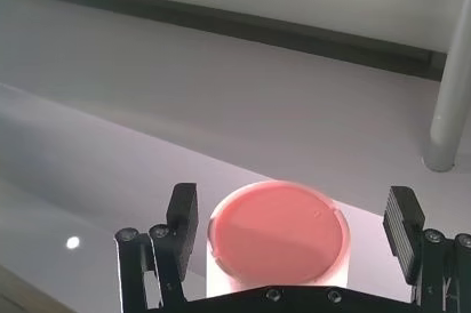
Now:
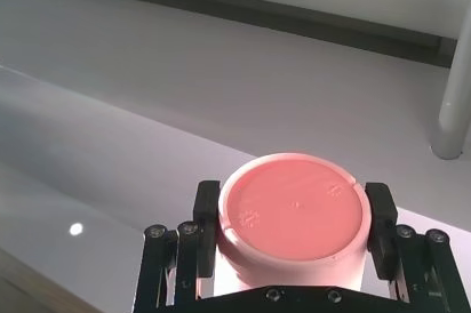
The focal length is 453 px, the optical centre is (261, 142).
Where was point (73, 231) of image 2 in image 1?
[70, 244]
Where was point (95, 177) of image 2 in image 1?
[92, 191]
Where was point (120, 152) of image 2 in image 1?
[117, 166]
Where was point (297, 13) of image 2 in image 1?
[291, 27]
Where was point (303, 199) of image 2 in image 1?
[283, 226]
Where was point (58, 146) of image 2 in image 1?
[55, 161]
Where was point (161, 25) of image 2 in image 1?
[157, 40]
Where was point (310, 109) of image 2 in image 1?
[304, 122]
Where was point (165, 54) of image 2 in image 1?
[160, 69]
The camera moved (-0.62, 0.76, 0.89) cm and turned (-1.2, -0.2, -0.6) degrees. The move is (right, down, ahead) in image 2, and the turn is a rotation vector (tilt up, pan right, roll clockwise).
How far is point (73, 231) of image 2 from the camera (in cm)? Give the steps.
In image 1: (70, 244)
Lens distortion: small
With the camera's turn undone = (70, 244) rotated by (1.2, 0.2, 0.6) degrees = (72, 232)
Disparity in x = 72 - 73 = -1 px, too small to triangulate
Depth by eye ≈ 139.1 cm
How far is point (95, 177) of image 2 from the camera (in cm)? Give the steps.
In image 1: (92, 191)
Lens distortion: small
With the camera's turn undone = (92, 191) rotated by (1.2, 0.2, 0.6) degrees = (94, 180)
Disparity in y = 180 - 177 = 3 px, too small to triangulate
Depth by eye ≈ 121.0 cm
